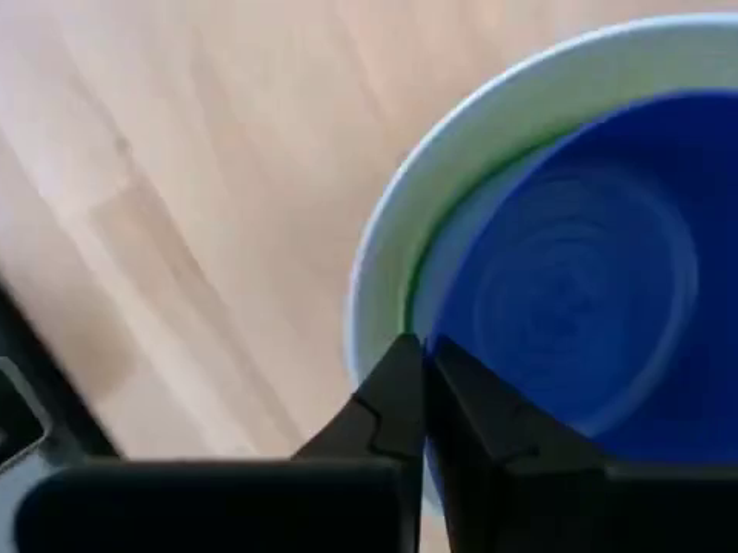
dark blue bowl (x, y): column 629, row 277
